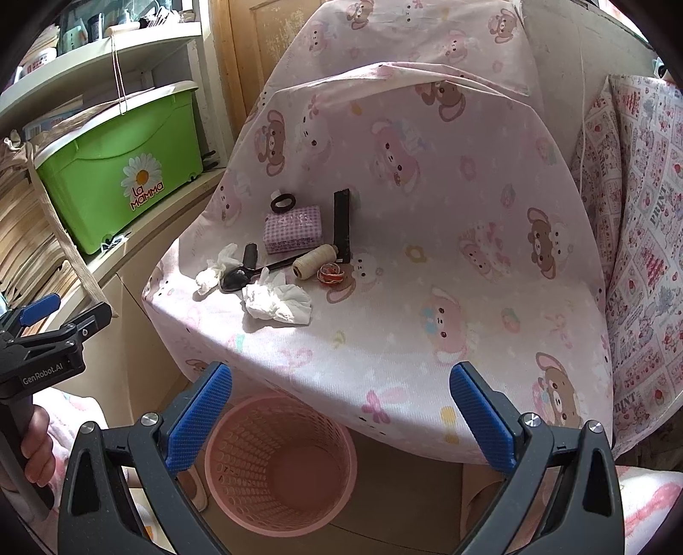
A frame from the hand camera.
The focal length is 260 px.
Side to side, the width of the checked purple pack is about 73 mm.
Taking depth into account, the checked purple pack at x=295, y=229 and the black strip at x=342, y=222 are 58 mm apart.
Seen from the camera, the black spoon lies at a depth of 286 mm.
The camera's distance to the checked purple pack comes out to 312 mm.
